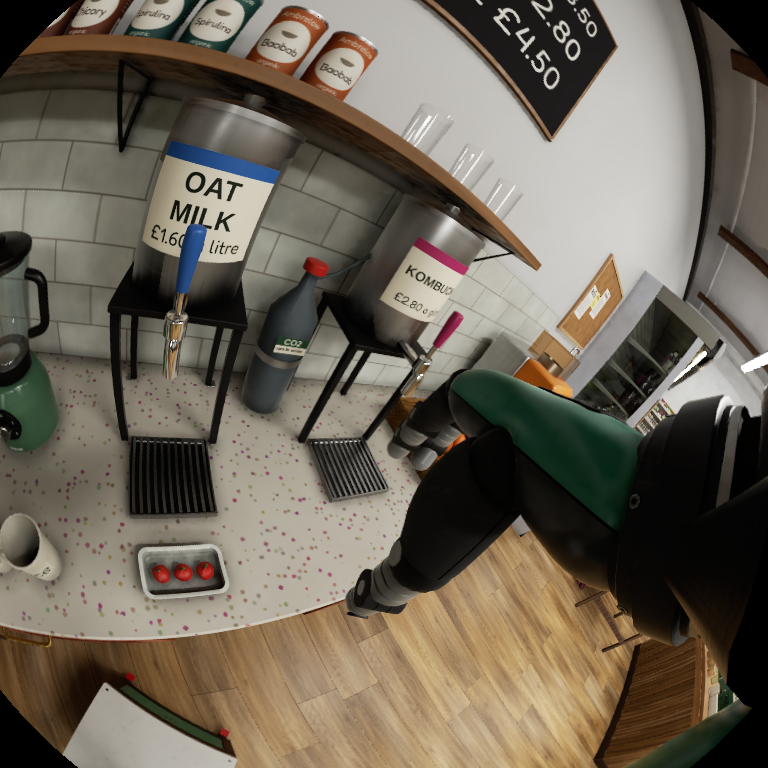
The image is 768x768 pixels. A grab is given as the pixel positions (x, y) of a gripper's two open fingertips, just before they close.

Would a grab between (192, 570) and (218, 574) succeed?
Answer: No

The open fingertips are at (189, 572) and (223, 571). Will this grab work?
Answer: No

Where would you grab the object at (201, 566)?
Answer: [[199, 559], [210, 585]]

